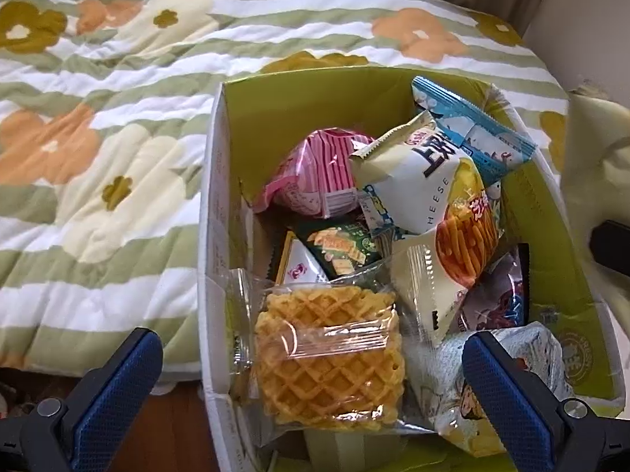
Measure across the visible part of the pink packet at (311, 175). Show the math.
Actual size ≈ 6.6 cm
Edges: (302, 214), (322, 129)
Apparent size = √((322 − 302)² + (214 − 129)²) = 87 px
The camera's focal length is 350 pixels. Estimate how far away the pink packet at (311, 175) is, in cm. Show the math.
Depth = focal length × actual size / apparent size = 350 × 6.6 / 87 = 26.6 cm
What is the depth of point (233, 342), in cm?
20.3
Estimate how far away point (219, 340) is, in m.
0.19
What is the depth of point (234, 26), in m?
0.82
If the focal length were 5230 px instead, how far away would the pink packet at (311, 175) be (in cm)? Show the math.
Depth = focal length × actual size / apparent size = 5230 × 6.6 / 87 = 396.8 cm
